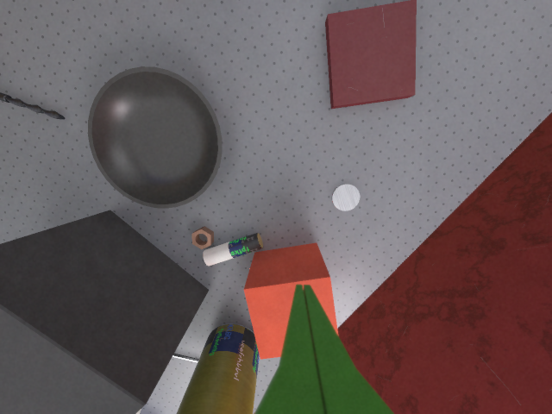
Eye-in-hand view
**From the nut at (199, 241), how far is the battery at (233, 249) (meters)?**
0.033

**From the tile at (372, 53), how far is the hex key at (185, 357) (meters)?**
0.311

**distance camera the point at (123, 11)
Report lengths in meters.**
0.156

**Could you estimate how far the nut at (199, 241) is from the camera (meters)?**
0.190

